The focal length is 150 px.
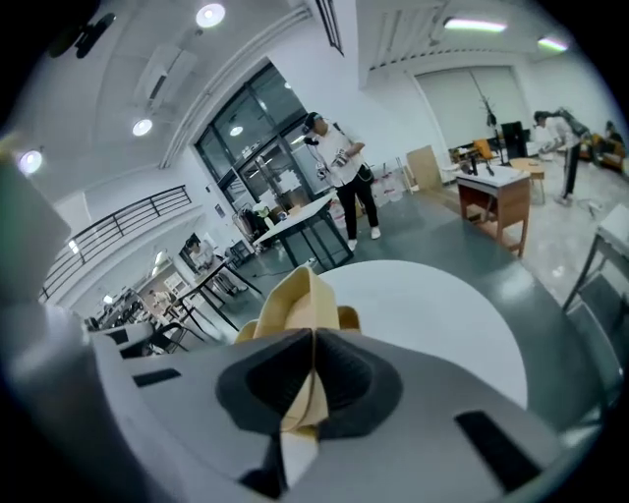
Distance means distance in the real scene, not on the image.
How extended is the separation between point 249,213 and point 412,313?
4.38 m

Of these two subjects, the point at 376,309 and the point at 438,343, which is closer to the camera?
the point at 438,343

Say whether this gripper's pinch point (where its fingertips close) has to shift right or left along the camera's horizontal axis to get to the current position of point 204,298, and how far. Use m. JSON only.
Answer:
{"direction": "left", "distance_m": 1.275}

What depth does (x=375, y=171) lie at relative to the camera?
97.45 inches

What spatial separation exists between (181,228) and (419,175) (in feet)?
22.92

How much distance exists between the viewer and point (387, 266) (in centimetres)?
30.8

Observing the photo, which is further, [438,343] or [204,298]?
[204,298]

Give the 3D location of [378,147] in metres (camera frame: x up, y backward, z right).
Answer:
(2.164, -2.518, 1.275)

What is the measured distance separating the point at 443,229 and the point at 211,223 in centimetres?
584.0

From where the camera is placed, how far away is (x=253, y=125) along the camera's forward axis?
3.00m

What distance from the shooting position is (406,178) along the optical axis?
226.0 cm

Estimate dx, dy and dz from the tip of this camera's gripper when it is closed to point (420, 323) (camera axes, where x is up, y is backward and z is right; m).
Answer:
(-0.048, -0.072, 0.158)

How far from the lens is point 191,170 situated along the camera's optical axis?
352.6 centimetres

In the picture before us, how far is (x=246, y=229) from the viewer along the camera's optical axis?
3.94 metres

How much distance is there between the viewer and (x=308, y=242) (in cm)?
171.3

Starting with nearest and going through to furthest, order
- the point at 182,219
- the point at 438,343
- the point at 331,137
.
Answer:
the point at 438,343 < the point at 331,137 < the point at 182,219

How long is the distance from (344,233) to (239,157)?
372.4 cm

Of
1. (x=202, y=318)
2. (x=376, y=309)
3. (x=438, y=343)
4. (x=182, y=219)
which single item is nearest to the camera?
(x=438, y=343)

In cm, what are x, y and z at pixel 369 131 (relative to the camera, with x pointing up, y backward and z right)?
(247.2, -239.2, 106.2)

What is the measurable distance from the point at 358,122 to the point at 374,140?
51.0 centimetres

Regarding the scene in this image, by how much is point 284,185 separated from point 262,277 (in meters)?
2.48

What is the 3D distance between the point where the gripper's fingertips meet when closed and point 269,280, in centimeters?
242.1

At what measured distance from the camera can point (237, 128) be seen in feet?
10.13

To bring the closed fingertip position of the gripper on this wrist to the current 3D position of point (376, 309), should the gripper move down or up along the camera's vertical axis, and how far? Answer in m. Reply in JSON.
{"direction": "down", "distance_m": 0.045}

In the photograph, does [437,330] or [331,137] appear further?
[331,137]

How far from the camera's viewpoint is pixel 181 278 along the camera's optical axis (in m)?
6.18

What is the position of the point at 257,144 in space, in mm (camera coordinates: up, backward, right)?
(2783, -3142, -1506)
